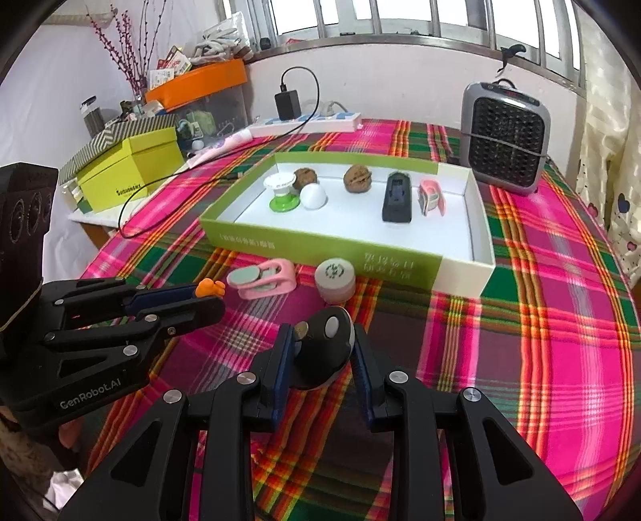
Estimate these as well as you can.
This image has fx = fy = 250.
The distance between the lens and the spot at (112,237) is 30.3 cm.
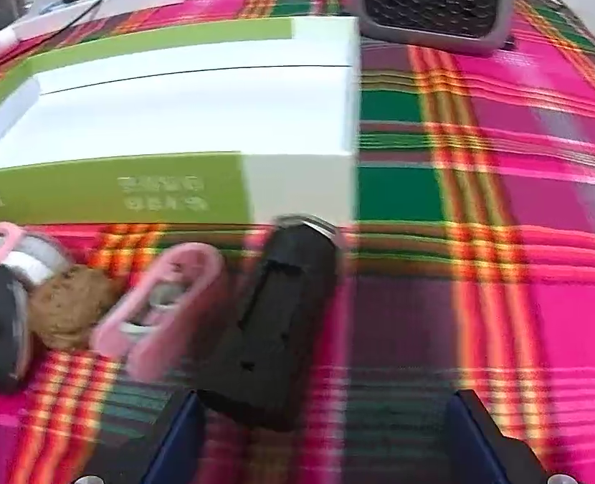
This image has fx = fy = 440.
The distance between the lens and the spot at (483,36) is 25.6 cm.
